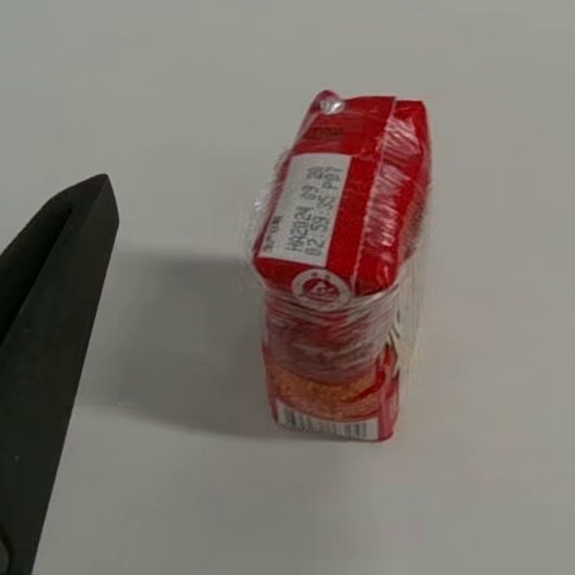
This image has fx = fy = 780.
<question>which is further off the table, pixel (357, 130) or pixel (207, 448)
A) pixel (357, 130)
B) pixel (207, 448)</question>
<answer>A)</answer>
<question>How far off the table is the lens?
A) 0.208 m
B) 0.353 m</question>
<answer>A)</answer>
